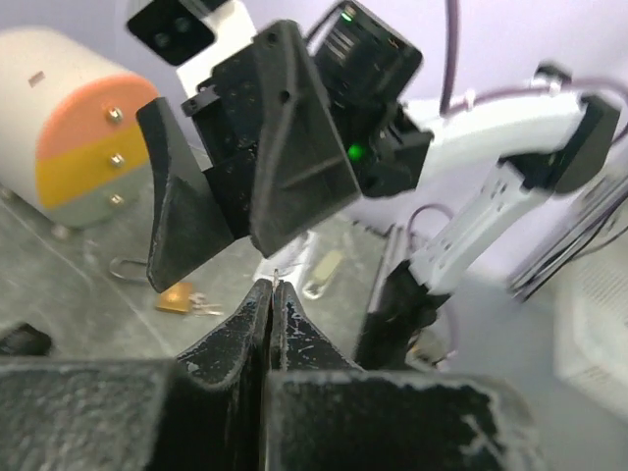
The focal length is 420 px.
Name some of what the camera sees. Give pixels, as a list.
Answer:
- thin metal key (275, 280)
- padlock (176, 297)

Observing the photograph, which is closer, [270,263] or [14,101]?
[14,101]

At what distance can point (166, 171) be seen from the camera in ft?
0.785

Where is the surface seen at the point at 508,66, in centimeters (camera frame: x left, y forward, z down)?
(-32.0, 70.9, -27.8)

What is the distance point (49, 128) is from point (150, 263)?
40.0 cm

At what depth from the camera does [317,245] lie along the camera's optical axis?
824 mm

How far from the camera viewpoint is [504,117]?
0.396 meters

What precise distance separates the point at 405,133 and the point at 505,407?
0.345 m

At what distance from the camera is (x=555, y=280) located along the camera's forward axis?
3.018 feet

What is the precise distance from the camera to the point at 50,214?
0.572m

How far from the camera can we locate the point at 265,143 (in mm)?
198

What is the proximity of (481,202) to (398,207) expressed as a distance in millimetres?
389

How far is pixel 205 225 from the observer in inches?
9.86

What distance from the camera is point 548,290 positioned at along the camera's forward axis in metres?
0.951

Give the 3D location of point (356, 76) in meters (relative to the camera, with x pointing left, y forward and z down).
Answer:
(-0.028, 0.286, -0.107)

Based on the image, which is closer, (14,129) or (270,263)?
(14,129)

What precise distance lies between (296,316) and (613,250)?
39.66 inches
